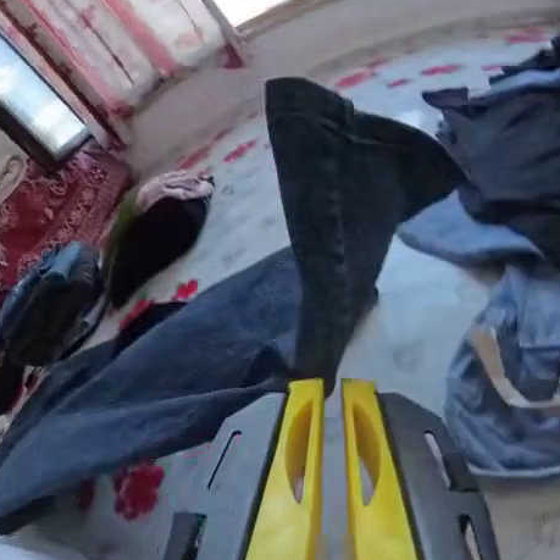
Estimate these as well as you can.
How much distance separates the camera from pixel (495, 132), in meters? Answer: Roughly 0.627 meters from the viewpoint.
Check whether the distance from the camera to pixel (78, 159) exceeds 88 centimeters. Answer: yes
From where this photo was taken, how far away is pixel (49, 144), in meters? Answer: The depth is 1.742 meters.
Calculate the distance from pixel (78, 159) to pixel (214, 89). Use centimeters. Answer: Somewhere around 90.9 centimeters.
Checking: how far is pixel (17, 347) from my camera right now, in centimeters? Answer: Estimated at 95.1 centimeters.
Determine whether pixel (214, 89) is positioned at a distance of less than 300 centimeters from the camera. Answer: yes
